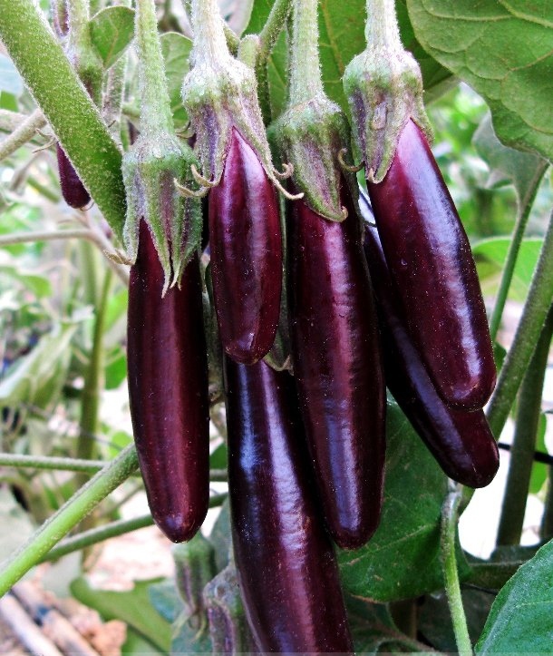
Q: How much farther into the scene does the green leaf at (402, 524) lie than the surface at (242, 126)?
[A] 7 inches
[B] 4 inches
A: B
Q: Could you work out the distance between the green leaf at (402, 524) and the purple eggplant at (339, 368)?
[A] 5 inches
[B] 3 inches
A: A
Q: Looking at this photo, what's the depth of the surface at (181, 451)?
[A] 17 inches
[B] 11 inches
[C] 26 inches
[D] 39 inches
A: A
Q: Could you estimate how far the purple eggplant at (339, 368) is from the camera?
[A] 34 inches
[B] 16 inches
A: B
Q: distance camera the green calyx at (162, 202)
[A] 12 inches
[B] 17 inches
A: B
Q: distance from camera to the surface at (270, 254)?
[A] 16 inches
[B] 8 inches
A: A
